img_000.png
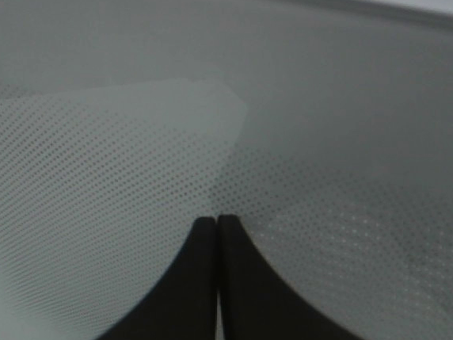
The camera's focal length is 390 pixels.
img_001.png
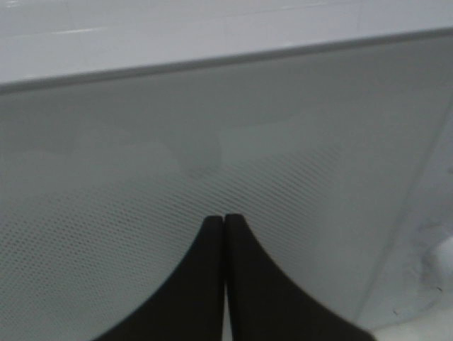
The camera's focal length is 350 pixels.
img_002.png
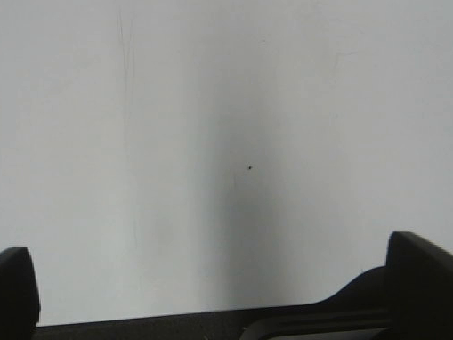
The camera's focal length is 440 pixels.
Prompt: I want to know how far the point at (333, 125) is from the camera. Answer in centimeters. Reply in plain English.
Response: Roughly 37.3 cm from the viewpoint.

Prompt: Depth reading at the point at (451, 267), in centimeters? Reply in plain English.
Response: Somewhere near 9.8 cm.

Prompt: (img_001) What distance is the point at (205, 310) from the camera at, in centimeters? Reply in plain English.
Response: That's 6.7 cm.

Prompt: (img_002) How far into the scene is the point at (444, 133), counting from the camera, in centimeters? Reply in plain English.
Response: Roughly 37.7 cm from the viewpoint.

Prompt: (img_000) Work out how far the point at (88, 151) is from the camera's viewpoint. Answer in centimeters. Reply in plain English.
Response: Approximately 15.8 cm.

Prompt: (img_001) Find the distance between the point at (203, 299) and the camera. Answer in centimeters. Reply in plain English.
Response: It's 7.2 cm away.

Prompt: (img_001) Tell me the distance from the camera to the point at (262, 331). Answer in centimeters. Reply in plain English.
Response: Close to 5.9 cm.

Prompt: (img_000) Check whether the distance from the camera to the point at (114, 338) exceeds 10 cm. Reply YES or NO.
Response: NO

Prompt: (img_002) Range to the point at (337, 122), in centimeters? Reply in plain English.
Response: Looks like 37.4 cm.

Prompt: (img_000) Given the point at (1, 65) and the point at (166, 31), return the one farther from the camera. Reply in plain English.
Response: The point at (1, 65), I'd say.

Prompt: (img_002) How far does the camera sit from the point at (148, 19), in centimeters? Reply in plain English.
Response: Looks like 37.2 cm.

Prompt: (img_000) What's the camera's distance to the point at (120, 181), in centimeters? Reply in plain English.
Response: About 16.0 cm.

